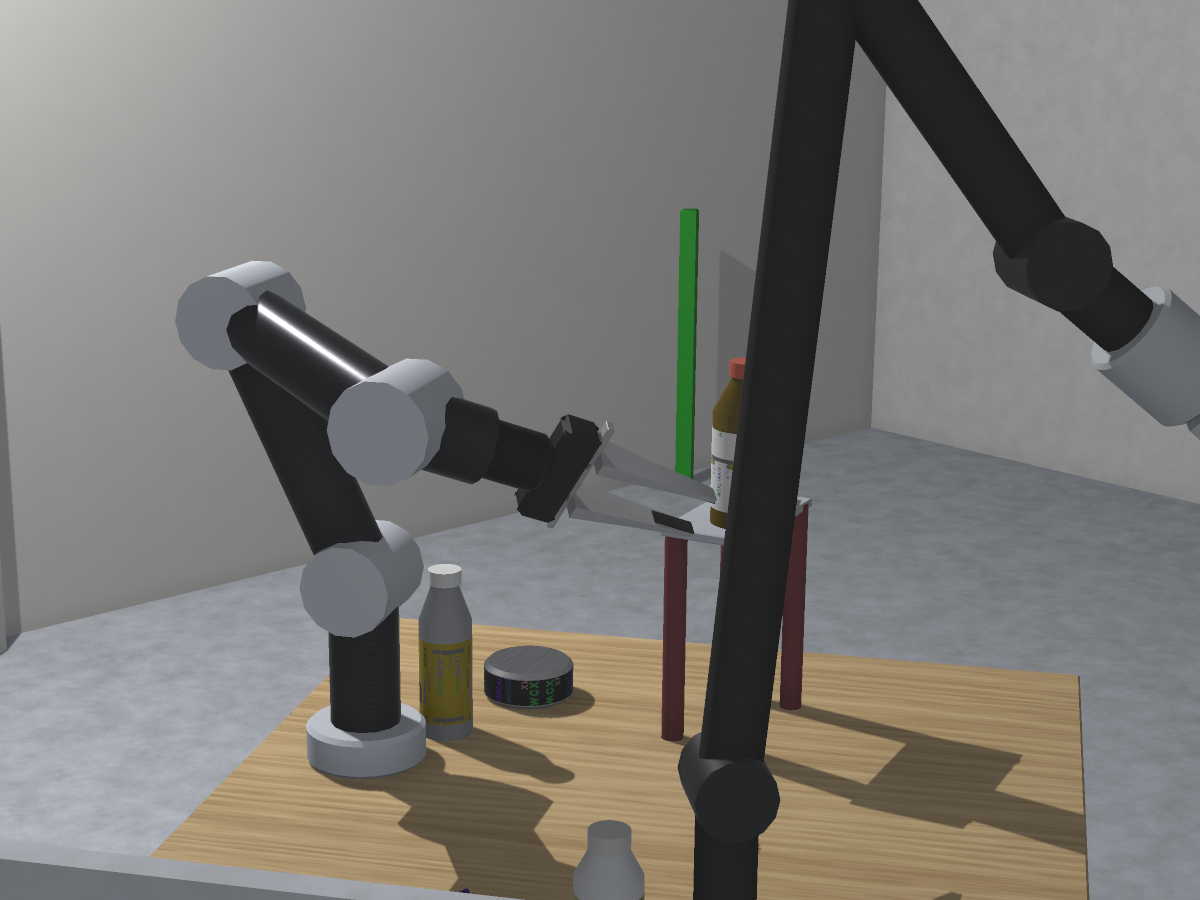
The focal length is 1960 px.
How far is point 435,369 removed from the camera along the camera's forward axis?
1.49m

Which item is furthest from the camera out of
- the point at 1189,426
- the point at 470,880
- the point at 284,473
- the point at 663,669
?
the point at 663,669

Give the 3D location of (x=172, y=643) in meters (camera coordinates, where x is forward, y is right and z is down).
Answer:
(3.816, -0.832, 0.377)

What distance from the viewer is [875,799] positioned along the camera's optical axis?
164.9 cm

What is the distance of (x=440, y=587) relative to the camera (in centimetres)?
173.4

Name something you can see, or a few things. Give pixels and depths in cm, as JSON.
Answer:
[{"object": "bottle", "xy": [446, 657], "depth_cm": 174.1}]

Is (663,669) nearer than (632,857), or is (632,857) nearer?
(632,857)

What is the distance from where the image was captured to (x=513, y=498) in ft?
15.40

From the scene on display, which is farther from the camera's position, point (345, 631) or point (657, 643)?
point (657, 643)

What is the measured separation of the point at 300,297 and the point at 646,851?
0.55 meters

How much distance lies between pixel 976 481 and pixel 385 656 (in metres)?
3.54

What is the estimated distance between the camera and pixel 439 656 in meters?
1.74

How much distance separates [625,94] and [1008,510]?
136.8 cm

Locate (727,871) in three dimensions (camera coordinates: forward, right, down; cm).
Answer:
(131.5, 8.6, 28.3)

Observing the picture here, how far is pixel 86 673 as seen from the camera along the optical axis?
365.6cm

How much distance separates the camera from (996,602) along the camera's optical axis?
409.9cm

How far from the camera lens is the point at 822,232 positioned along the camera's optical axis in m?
1.22

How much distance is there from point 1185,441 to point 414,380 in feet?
12.26
